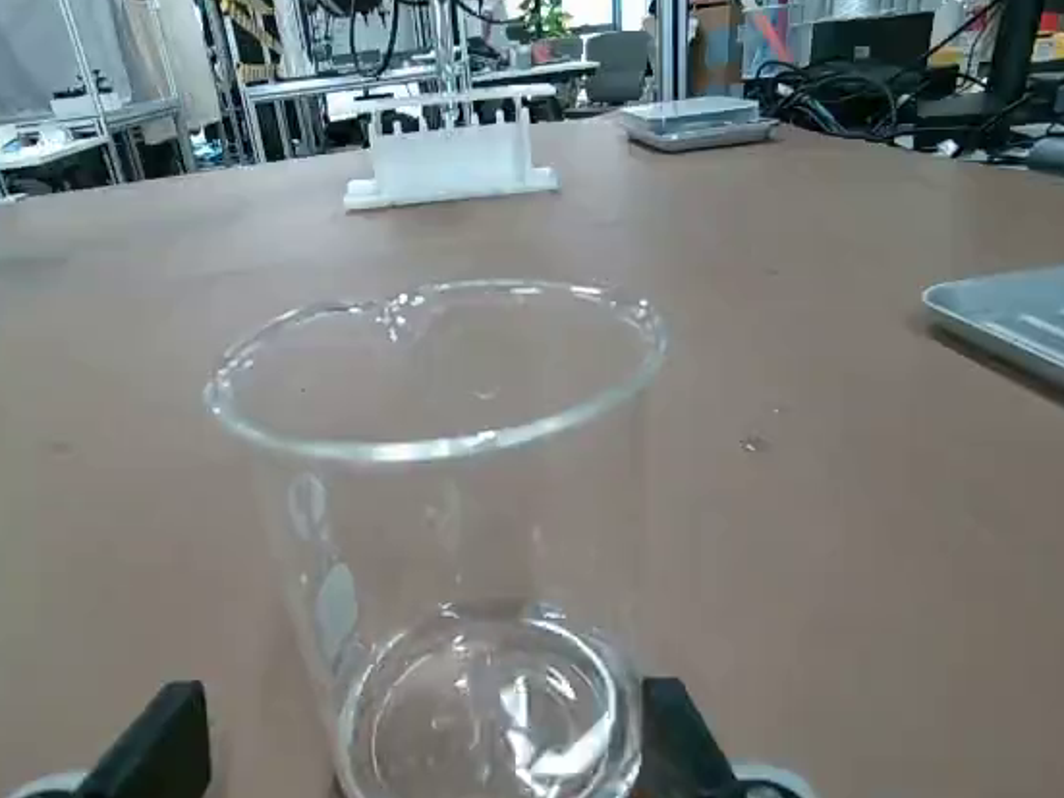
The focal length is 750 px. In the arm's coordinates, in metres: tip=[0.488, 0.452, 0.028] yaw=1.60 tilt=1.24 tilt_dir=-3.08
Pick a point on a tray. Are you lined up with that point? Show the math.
Tray: pixel (1024, 315)
Where the gripper would land if it went straight down: (444, 757)
Gap right in the picture ~ 0.263 m
Gap up in the picture ~ 0.210 m
Picture right, in the arm's axes = (cos(yaw), sin(yaw)) = (cos(1.60), sin(1.60)) = (-0.029, 1.000)
Picture up, in the arm's axes = (-sin(yaw), cos(yaw)) = (-1.000, -0.029)
Move = gap right * picture right + gap up * picture up = 0.263 * (-0.029, 1.000) + 0.210 * (-1.000, -0.029) = (-0.218, 0.257) m
Target = tip + move = (0.488, 0.452) + (-0.218, 0.257) = (0.270, 0.709) m
Length of the move = sqrt((-0.218)**2 + 0.257**2) = 0.337 m
Lined up (within 0.02 m)? 0.337 >= 0.02, so no
